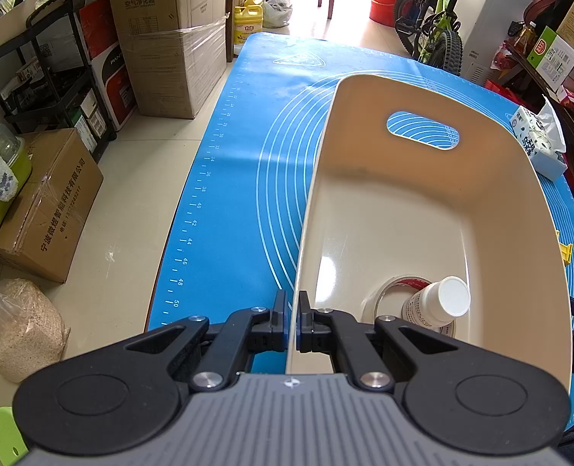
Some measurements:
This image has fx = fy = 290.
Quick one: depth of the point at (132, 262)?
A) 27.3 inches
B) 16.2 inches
A
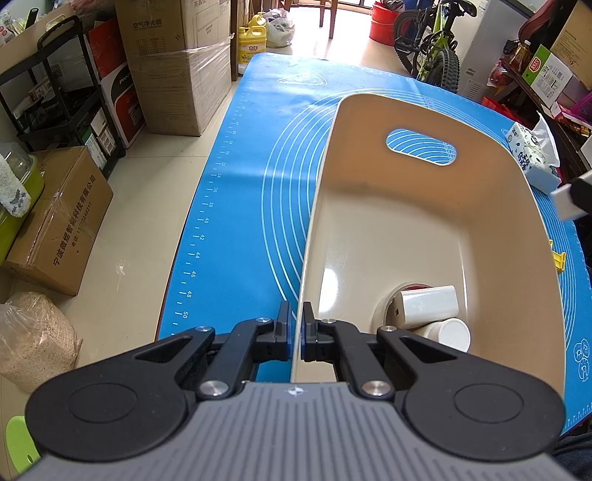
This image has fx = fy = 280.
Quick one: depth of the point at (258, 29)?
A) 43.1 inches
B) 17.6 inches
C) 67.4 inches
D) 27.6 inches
A
